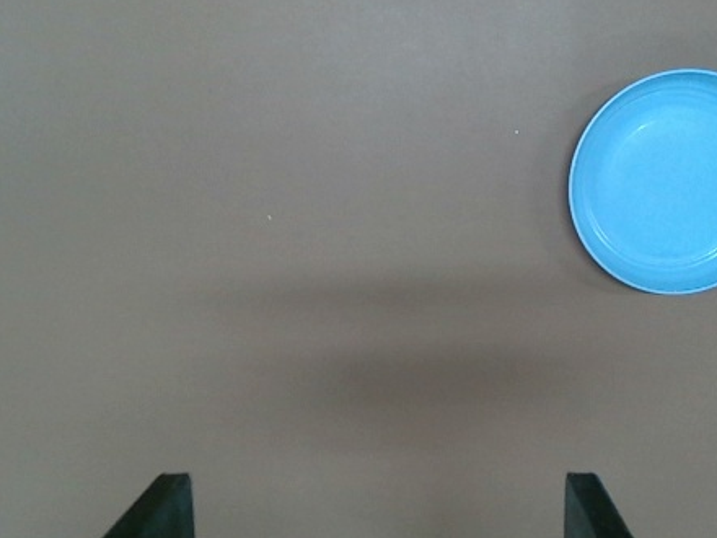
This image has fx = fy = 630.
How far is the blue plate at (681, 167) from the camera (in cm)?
55.3
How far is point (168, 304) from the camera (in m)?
0.60
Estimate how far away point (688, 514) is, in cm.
63.1
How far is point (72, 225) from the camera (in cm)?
58.5
